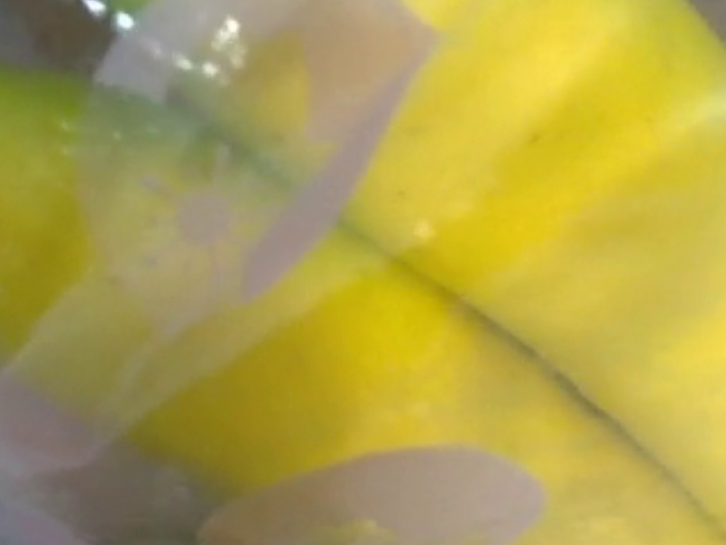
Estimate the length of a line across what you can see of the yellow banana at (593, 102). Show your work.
Physical size ≈ 3.8 cm
Opposite edges: (429, 277), (686, 4)
Apparent size = √((686 - 429)² + (277 - 4)²) = 375 px
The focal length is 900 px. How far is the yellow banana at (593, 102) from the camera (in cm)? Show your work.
Distance = focal length · physical size / apparent size = 900 · 3.8 / 375 = 9.1 cm
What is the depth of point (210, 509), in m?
0.12
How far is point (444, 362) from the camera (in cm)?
10.7
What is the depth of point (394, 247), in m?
0.10
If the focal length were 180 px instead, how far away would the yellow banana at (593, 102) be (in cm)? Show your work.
Distance = focal length · physical size / apparent size = 180 · 3.8 / 375 = 1.8 cm
